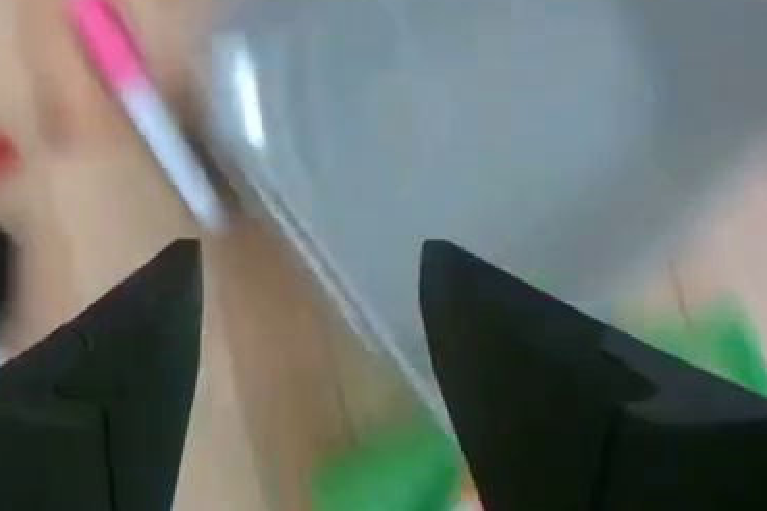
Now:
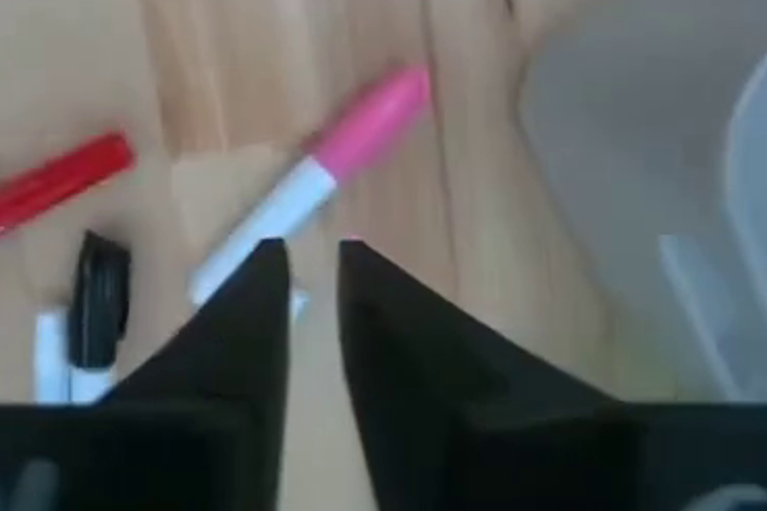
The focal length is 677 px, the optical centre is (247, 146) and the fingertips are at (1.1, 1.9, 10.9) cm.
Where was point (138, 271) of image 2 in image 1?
[20, 261]
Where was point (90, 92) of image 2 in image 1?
out of view
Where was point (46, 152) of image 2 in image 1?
out of view
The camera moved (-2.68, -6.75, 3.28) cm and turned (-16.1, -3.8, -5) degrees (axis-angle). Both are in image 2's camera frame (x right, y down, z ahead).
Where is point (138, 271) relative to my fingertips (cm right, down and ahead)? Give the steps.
Same point in image 1: (20, 261)
Lens distortion: small
Without the rotation = (20, 261) rotated by (16.1, 3.8, 5) degrees = (69, 51)
Parallax in y = 51 - 271 = -220 px
Pixels from centre = 51 - 146 = -95 px
Depth = (focal length × move down - pixels from centre × move ahead) / parallax = (677 × (-6.75) - (-95) × 3.28) / (-220) = (-4569.75 - (-311.6)) / (-220) = -4258.15 / (-220) = 19.4 cm
Right of the camera = (x - centre x) × depth / focal length = (138 - 247) × 19.4 / 677 = -3.1 cm
Down from the camera = (y - centre y) × depth / focal length = (271 - 146) × 19.4 / 677 = 3.6 cm
Offset = (right, down, depth) - fingertips = (-3.1, 3.6, 19.4) - (1.1, 1.9, 10.9) = (-4.2, 1.7, 8.5) cm
Is that point where the fingertips would close? no
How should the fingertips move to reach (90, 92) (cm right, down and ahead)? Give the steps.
Same point in image 1: out of view, so can't triangulate
Depth by eye ≈ 17.6 cm
Right of the camera = (x - centre x) × depth / focal length = (90 - 247) × 17.6 / 677 = -4.1 cm
Down from the camera = (y - centre y) × depth / focal length = (92 - 146) × 17.6 / 677 = -1.4 cm
Offset = (right, down, depth) - fingertips = (-4.1, -1.4, 17.6) - (1.1, 1.9, 10.9) = (-5.2, -3.3, 6.7) cm
Is that point where the fingertips would close? no
